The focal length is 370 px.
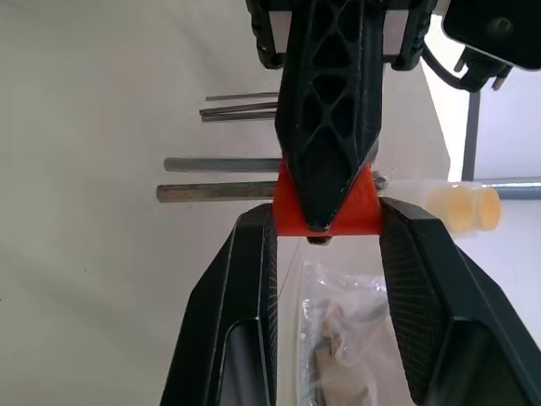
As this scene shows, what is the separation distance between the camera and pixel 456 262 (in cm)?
6.6

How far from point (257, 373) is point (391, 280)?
0.037 metres

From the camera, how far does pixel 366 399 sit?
33.3 cm

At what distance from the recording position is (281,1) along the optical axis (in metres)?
0.107

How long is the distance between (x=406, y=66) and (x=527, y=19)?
40 mm

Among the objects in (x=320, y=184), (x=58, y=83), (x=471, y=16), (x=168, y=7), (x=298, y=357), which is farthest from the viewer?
(x=298, y=357)

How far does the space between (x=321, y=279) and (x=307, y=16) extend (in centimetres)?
29.3

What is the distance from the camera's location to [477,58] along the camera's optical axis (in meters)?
0.139

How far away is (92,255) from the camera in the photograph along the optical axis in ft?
0.599

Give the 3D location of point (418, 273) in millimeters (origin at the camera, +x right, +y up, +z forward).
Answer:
(27, -13, 67)

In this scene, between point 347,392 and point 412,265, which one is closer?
point 412,265

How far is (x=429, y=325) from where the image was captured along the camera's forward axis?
2.48 inches

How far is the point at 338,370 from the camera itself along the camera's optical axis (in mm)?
321

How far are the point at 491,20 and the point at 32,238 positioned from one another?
20.1 centimetres

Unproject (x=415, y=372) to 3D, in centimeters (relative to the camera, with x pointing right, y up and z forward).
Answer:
(2.8, -3.2, 7.0)

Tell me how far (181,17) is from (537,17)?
0.665ft

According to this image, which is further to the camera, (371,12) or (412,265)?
(371,12)

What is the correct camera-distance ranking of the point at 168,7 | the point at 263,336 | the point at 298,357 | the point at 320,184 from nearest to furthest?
the point at 263,336
the point at 320,184
the point at 168,7
the point at 298,357

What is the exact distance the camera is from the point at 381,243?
0.296 feet

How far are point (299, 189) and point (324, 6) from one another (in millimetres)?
50

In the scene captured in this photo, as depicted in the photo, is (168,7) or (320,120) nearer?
(320,120)

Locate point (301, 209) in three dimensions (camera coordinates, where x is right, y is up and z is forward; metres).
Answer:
(0.008, -0.002, 0.093)

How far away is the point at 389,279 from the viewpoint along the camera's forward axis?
0.277 feet
